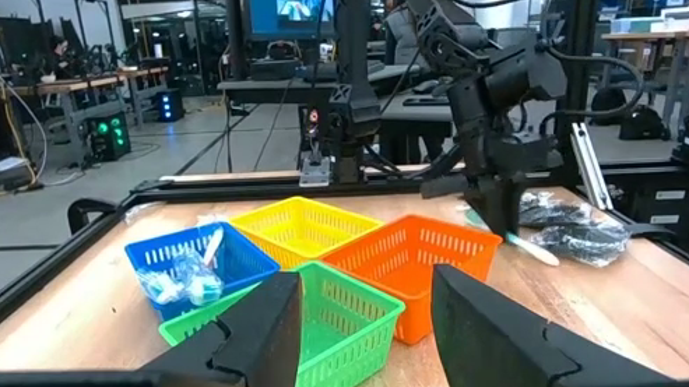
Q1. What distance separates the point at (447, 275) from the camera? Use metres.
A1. 0.098 metres or so.

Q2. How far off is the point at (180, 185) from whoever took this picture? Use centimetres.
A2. I'd say 82.2 centimetres.

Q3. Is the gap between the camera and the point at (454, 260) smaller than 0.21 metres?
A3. Nope.

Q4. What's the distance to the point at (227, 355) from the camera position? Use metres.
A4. The camera is 0.062 metres from the point at (227, 355).

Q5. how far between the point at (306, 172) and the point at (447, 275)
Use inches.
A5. Close to 29.1 inches.

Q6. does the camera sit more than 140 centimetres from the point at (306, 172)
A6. Nope.

